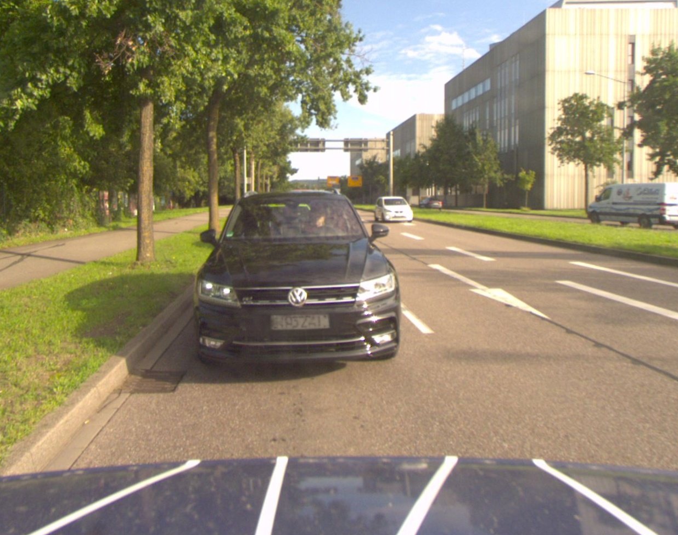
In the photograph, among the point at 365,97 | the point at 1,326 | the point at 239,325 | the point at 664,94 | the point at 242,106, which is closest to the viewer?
the point at 239,325

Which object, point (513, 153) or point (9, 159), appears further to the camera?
point (513, 153)

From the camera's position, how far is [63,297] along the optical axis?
25.4ft

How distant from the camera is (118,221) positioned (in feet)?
85.2

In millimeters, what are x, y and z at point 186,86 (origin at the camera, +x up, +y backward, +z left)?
(3654, -9530, 3146)

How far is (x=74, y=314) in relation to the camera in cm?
663

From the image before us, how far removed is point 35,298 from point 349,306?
6096mm

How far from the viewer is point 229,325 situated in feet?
13.0

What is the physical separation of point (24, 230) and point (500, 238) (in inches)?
621

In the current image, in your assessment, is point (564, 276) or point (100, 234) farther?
point (100, 234)

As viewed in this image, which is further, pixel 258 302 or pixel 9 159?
pixel 9 159

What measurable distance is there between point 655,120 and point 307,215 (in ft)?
101

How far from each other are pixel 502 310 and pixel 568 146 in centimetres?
3605

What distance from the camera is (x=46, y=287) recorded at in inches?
329

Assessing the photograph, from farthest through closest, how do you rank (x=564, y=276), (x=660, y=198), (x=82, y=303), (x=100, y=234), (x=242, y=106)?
(x=660, y=198) → (x=242, y=106) → (x=100, y=234) → (x=564, y=276) → (x=82, y=303)

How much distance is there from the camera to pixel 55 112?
38.3ft

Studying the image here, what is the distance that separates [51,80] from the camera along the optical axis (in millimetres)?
6976

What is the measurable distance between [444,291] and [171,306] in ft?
14.9

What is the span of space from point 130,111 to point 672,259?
12.2 m

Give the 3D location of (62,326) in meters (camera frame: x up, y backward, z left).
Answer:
(-0.75, -6.07, 3.51)

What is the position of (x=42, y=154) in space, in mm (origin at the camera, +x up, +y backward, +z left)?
(3634, -14932, 9717)

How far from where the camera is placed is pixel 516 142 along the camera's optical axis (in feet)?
222

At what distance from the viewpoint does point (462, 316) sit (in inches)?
282
